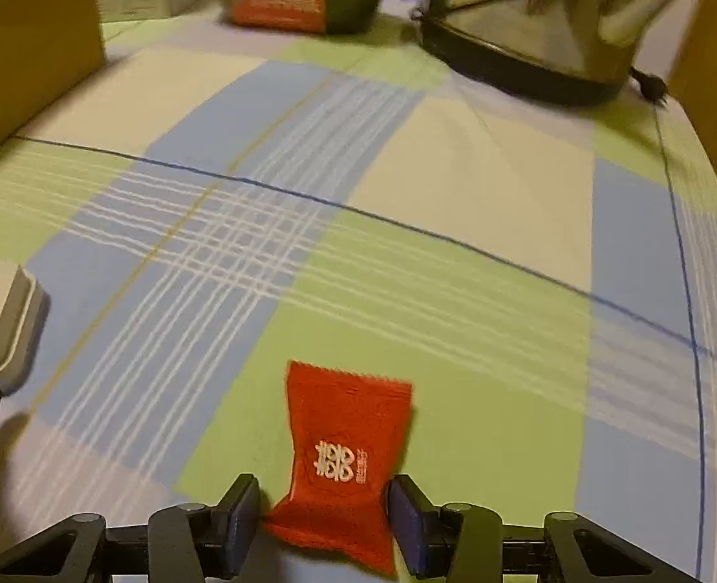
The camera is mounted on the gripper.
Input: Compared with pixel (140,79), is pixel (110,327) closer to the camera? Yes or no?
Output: yes
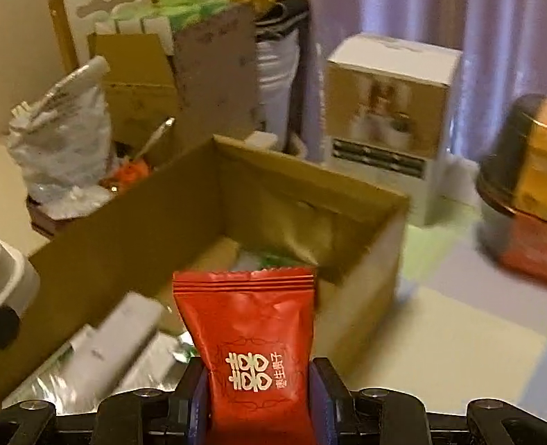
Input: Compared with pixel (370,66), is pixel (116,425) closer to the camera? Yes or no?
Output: yes
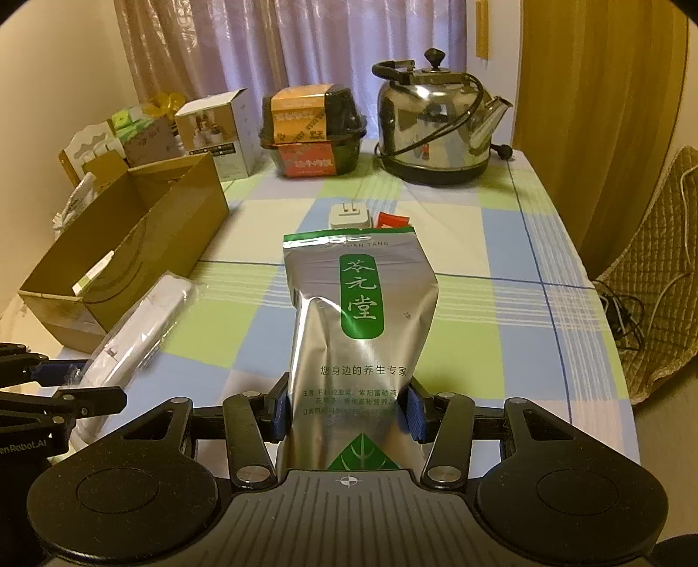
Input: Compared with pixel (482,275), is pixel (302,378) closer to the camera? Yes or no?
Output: yes
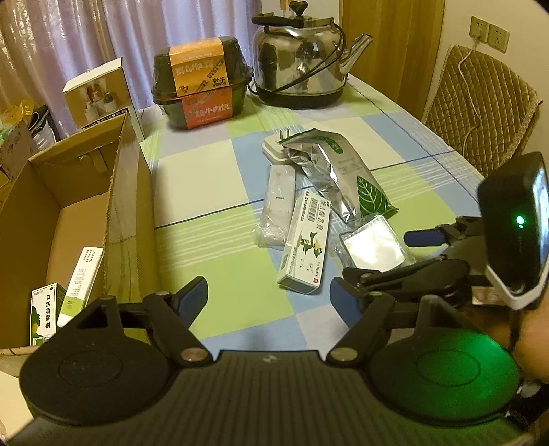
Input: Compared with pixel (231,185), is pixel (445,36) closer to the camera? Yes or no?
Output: no
